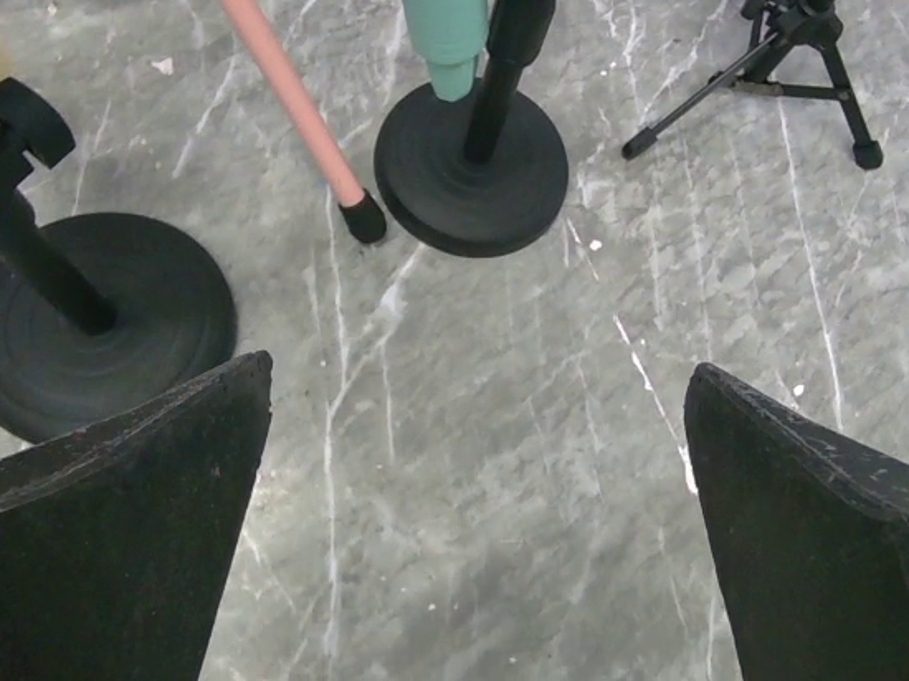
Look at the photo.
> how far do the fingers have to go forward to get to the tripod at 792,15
The tripod at 792,15 is 0.286 m ahead.
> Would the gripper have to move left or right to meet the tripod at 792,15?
Right, as far as I can tell.
